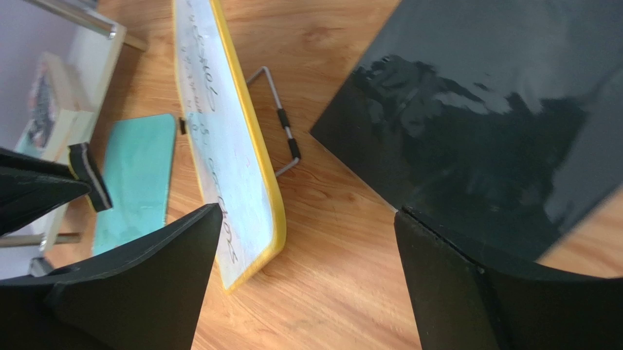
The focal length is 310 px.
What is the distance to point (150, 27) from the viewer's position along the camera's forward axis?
63.9 centimetres

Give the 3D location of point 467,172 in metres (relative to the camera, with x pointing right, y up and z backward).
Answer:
(0.141, 0.001, -0.275)

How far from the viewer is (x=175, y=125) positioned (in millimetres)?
544

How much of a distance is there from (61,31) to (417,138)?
0.880 metres

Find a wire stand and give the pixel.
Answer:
[283, 120]

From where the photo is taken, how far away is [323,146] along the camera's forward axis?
0.368 m

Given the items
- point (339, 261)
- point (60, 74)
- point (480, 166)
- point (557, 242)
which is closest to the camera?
point (557, 242)

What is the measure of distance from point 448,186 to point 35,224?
860mm

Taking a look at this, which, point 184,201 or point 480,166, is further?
point 184,201

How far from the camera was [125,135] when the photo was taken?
2.117 feet

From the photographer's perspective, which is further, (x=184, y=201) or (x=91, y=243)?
(x=91, y=243)

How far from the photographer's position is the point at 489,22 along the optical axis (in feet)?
0.893

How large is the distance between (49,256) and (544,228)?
104.6 cm

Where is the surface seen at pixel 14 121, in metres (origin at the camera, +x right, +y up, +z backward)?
(-0.737, 0.132, -0.781)

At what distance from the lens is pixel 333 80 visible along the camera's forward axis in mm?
369

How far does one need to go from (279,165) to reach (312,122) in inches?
2.73

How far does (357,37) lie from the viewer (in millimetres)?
357

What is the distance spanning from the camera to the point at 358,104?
0.329m
